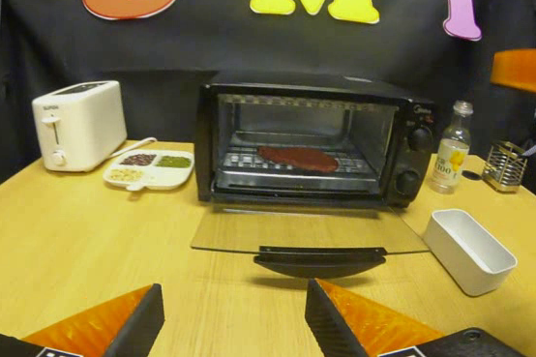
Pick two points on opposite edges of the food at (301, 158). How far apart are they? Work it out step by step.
Actual span ≈ 13.1 cm
Edge pixels: (258, 152), (337, 163)
Apparent span = √((337 − 258)² + (163 − 152)²) = 80 px
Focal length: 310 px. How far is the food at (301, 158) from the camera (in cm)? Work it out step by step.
Depth = focal length × actual span / apparent span = 310 × 13.1 / 80 = 50.8 cm
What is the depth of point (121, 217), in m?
0.413
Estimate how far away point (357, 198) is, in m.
0.436
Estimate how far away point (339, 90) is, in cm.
37.7
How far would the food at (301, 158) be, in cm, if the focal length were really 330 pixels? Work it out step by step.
Depth = focal length × actual span / apparent span = 330 × 13.1 / 80 = 54.0 cm
